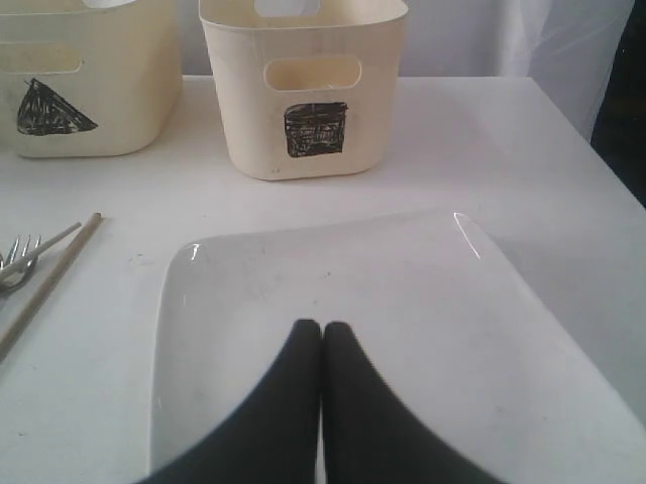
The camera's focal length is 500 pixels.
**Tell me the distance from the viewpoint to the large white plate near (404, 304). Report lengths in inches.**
~14.0 in

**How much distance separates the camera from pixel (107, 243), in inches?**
~16.6 in

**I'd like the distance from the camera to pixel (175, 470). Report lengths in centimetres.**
~5.9 cm

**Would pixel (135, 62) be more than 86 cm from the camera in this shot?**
No

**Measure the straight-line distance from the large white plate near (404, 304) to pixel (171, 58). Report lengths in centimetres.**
~43.6 cm

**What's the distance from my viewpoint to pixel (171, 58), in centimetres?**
~61.1 cm

